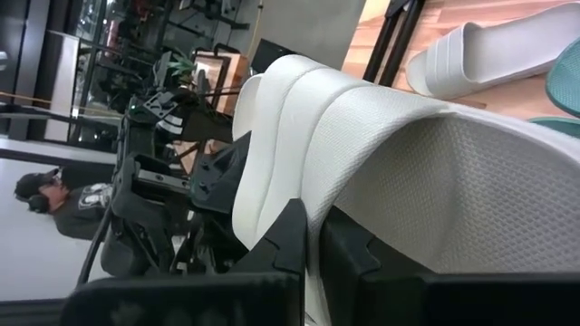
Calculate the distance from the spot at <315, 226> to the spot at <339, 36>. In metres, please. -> 2.381 m
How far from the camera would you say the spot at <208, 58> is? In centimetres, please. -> 183.9 cm
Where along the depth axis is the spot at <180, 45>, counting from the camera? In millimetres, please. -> 4304 mm
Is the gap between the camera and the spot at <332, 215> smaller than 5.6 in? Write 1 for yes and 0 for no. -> 1
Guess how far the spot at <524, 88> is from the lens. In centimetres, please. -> 41.7 cm
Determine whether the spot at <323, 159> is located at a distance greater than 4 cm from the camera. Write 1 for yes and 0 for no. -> 1
